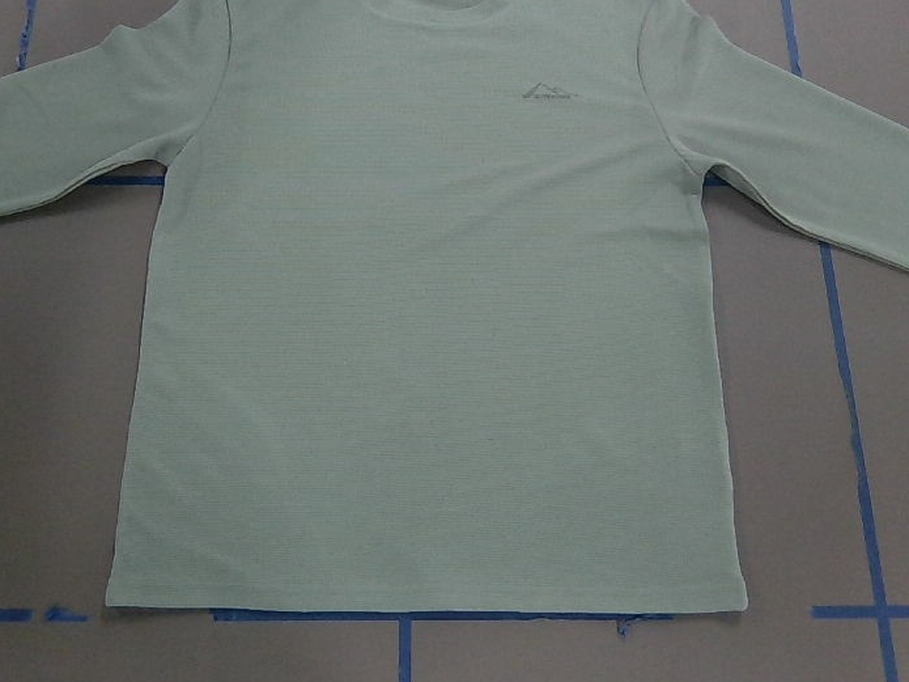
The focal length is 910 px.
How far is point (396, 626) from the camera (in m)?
0.76
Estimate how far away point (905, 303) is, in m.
0.86
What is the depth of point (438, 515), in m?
0.79
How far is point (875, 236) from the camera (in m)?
0.88
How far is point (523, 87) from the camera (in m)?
0.94
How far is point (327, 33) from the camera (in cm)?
95.6
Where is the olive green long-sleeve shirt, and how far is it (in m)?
(429, 312), 0.852 m
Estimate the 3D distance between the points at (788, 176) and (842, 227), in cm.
7.1
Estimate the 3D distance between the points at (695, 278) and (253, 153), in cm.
44.4
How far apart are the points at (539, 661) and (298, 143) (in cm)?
52.4
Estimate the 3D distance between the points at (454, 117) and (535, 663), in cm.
51.4
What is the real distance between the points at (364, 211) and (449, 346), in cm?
15.9
